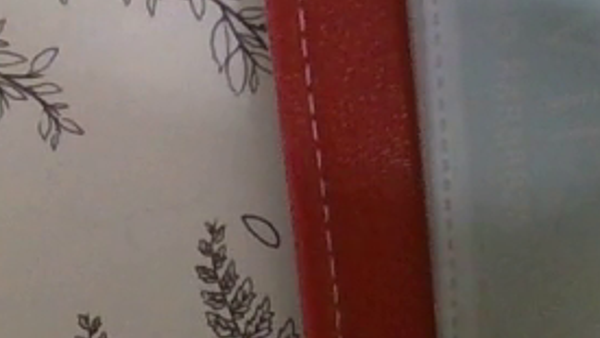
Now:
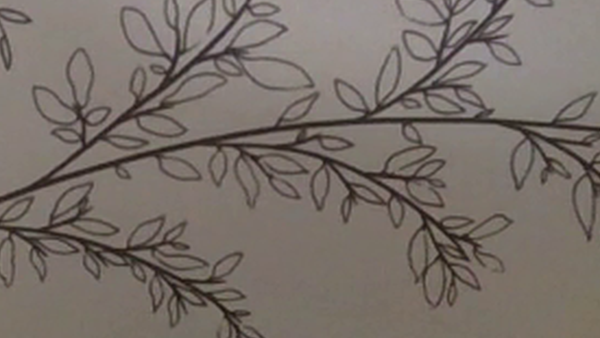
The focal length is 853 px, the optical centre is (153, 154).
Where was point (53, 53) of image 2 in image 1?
out of view
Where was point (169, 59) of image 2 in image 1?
out of view
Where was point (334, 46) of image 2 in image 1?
out of view
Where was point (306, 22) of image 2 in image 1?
out of view
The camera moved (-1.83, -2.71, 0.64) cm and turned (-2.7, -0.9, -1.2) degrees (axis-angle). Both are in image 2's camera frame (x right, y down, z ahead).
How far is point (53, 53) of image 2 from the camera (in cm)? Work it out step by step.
Same point in image 1: out of view, so can't triangulate
Depth ≈ 8.7 cm
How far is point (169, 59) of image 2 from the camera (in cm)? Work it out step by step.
Same point in image 1: out of view, so can't triangulate
Depth ≈ 8.7 cm
